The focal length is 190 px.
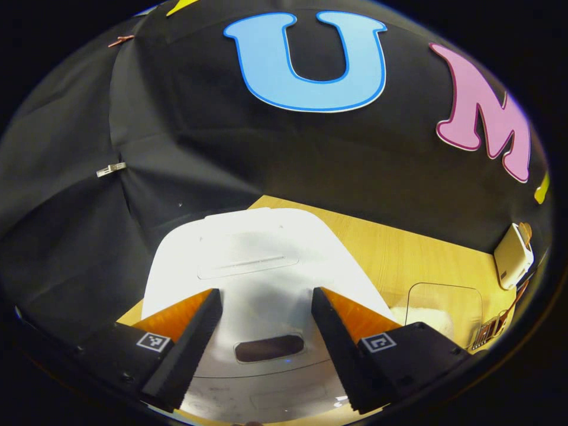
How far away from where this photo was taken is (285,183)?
0.559 metres

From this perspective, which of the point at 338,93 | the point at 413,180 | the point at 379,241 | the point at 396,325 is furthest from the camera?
the point at 379,241

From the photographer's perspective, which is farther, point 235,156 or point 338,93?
point 235,156

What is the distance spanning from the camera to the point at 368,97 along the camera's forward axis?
268mm

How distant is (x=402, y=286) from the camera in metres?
0.351

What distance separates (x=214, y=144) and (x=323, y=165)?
0.321 meters

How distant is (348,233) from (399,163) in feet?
0.860

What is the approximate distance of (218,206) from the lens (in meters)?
0.692

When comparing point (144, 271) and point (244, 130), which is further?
point (144, 271)

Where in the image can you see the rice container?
(442, 307)

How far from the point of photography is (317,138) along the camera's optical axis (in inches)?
15.37

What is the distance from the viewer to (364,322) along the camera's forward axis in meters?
0.095

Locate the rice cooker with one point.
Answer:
(262, 266)

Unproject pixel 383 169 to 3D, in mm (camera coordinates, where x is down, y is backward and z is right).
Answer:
(-113, -383, 230)

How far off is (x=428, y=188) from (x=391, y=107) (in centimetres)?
23.2

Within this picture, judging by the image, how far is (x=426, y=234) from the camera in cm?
47.0

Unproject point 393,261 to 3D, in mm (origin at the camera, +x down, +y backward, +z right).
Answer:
(138, -420, 286)

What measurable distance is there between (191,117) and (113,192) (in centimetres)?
38.6

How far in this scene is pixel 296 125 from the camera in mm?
380
